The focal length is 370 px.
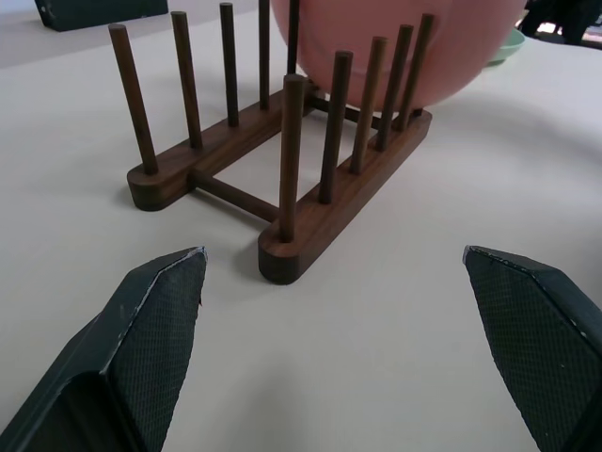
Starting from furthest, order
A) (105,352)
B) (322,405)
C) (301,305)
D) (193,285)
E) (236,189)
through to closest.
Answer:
1. (236,189)
2. (301,305)
3. (322,405)
4. (193,285)
5. (105,352)

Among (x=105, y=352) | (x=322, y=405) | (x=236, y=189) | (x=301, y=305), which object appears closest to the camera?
(x=105, y=352)

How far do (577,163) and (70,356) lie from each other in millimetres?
358

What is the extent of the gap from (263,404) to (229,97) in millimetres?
198

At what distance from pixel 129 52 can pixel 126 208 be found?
86 millimetres

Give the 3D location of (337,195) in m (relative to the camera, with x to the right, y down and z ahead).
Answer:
(0.021, -0.019, 0.211)

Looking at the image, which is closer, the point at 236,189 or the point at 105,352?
the point at 105,352

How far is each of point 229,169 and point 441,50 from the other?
0.527ft

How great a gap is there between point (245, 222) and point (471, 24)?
0.606 ft

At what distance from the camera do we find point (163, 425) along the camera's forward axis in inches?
2.80

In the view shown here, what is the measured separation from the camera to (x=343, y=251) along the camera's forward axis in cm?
20.3

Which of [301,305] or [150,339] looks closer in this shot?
[150,339]

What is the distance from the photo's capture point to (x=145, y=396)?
0.213ft

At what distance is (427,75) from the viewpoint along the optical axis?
25.4 centimetres

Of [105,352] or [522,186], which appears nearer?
[105,352]

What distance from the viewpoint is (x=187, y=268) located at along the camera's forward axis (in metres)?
0.089

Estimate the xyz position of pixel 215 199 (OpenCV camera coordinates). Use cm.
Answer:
(-5.2, -1.8, 23.1)

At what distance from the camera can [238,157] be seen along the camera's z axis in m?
0.265

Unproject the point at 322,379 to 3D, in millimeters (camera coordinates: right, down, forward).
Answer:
(9, 60, 145)

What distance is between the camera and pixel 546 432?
6.9 centimetres

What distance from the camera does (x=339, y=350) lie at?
0.511 feet

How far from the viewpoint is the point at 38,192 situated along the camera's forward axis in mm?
220

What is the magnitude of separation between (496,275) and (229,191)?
0.161m
